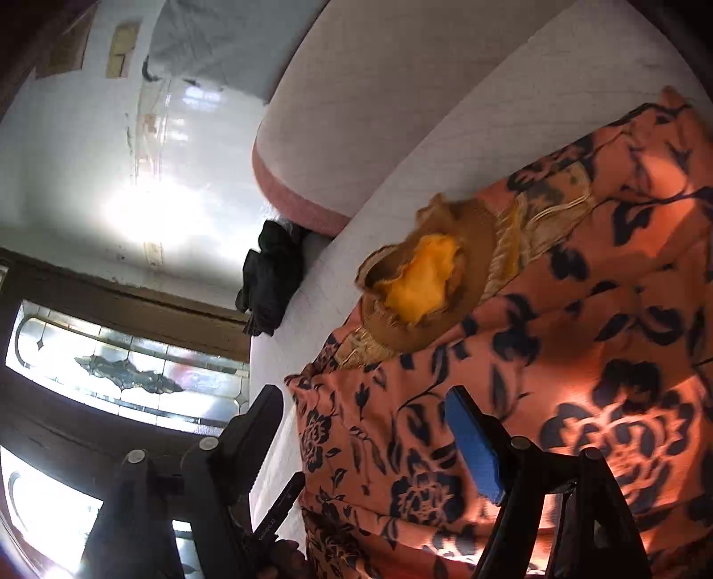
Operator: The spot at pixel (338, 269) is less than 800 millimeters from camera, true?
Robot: yes
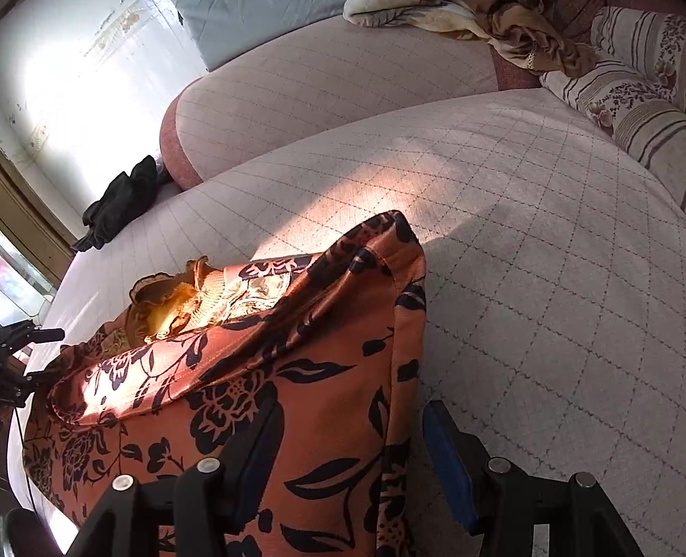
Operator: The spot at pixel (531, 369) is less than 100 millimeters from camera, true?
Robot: no
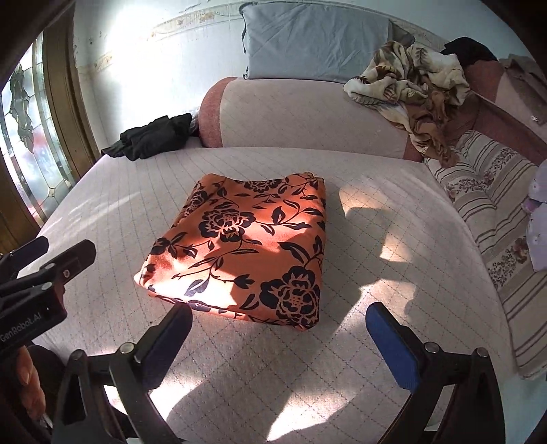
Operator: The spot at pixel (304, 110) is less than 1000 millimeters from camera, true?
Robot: yes
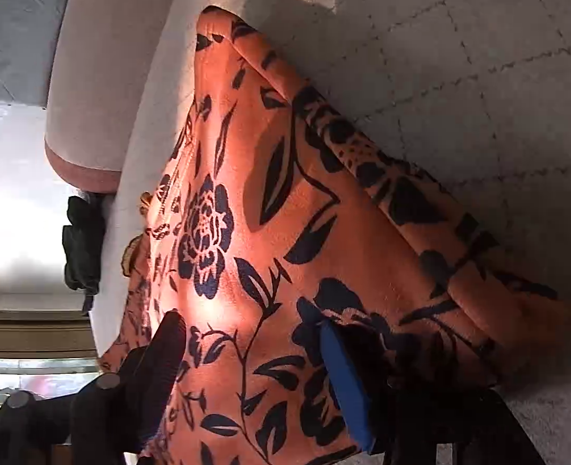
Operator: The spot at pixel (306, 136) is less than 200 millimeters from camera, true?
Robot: yes
